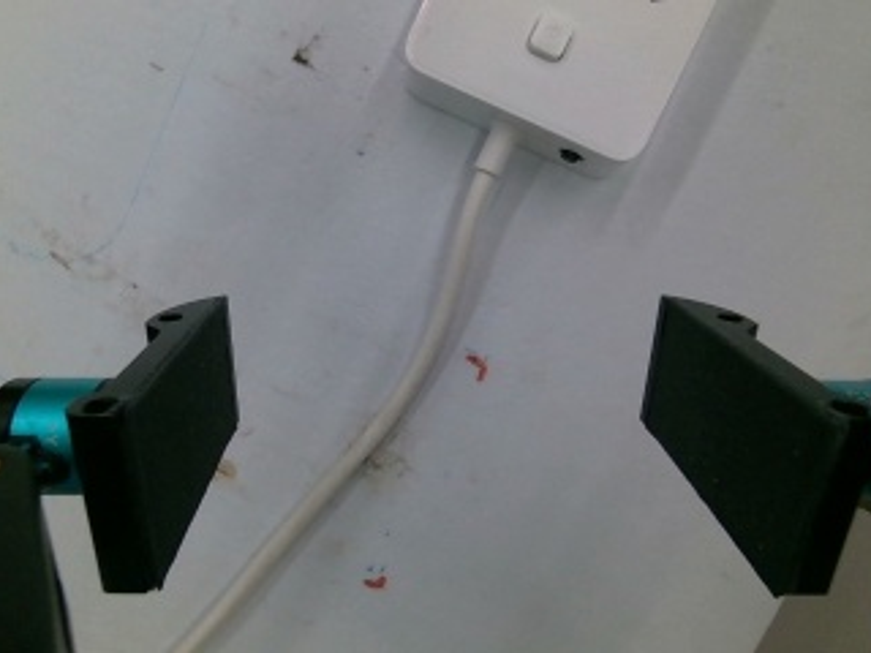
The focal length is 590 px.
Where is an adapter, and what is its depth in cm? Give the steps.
Location: (559, 66)
Edges: (412, 88), (673, 88)
Span in pixels = 673 - 412 = 261 px
Physical span ≈ 8.6 cm
Distance from the camera = focal length × physical span / span in pixels = 590 × 8.6 / 261 = 19.4 cm
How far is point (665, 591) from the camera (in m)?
0.23
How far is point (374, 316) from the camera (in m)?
0.23
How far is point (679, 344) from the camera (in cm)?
10.1
